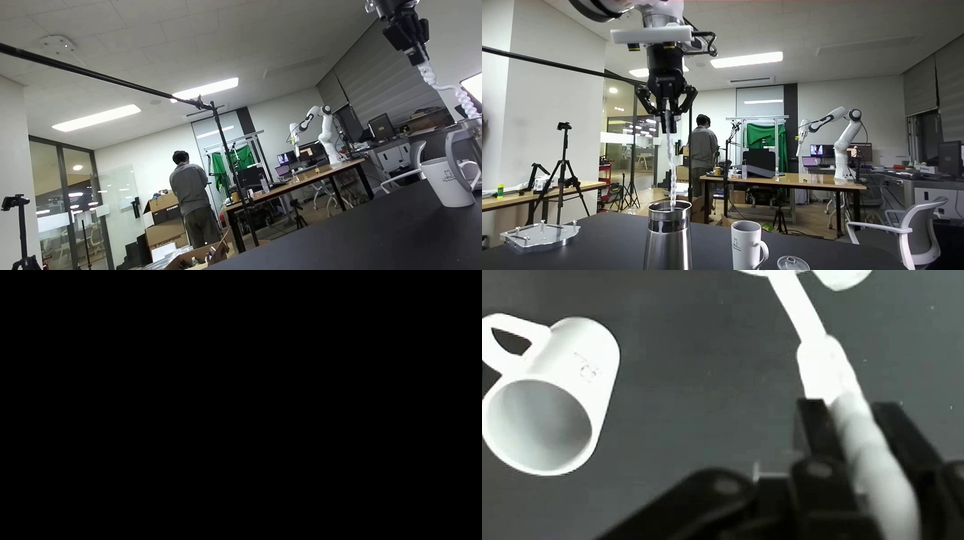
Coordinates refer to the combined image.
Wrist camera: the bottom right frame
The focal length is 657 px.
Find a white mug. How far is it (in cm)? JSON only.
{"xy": [590, 381], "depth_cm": 48.4}
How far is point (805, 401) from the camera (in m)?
0.17
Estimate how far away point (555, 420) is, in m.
0.53
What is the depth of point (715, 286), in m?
0.55
